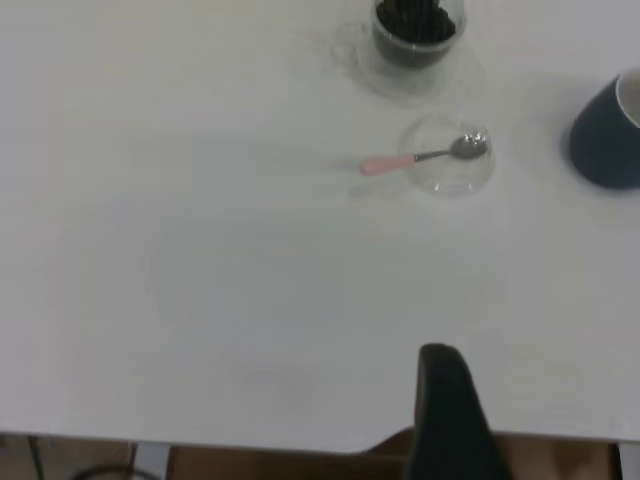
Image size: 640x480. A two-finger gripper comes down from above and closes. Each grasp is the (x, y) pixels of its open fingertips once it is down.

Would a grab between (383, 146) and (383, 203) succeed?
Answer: Yes

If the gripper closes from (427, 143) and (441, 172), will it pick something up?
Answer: No

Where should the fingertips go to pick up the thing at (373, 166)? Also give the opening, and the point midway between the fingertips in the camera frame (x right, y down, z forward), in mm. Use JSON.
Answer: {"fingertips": [[387, 154], [400, 184]], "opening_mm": 33, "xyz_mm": [62, -72, 563]}

